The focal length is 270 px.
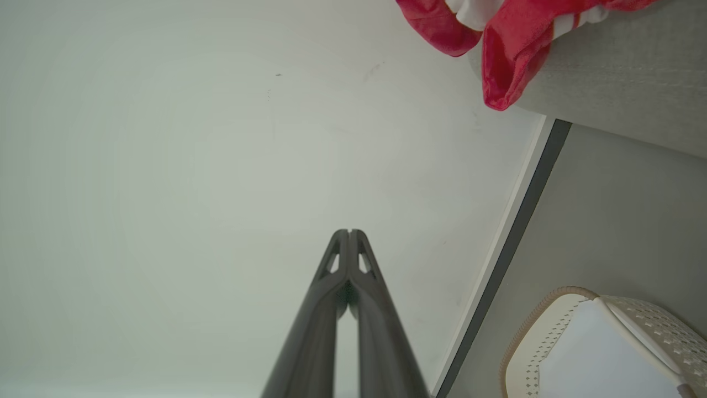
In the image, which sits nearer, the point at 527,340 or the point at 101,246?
the point at 527,340

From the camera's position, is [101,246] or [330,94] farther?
[101,246]

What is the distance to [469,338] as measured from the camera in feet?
2.662

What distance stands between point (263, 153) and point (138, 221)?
329mm

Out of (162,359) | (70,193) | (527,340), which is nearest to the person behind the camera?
(527,340)

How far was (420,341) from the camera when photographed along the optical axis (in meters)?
0.815

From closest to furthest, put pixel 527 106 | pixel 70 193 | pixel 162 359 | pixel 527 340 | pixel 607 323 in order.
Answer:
pixel 527 106, pixel 607 323, pixel 527 340, pixel 70 193, pixel 162 359

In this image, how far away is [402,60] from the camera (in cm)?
46.7

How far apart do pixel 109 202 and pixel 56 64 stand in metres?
0.263

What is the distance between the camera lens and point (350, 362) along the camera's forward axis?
819 millimetres

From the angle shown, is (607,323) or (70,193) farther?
(70,193)

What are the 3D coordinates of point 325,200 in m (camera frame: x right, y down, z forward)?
(-0.057, -0.043, 0.583)

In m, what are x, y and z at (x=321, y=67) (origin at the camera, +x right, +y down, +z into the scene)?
(-0.051, -0.267, 0.465)

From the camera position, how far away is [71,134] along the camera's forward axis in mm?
485

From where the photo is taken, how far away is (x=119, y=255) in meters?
0.618

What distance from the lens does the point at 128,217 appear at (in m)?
0.574

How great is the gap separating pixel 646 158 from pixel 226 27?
709mm

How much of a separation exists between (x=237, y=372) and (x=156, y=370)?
25.2cm

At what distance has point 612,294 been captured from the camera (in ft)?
1.434

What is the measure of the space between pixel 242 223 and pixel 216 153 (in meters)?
0.158

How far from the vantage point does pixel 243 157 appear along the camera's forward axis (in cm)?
53.0

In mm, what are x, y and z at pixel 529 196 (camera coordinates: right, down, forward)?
(407, -54, 601)

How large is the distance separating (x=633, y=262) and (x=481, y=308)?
0.401 m
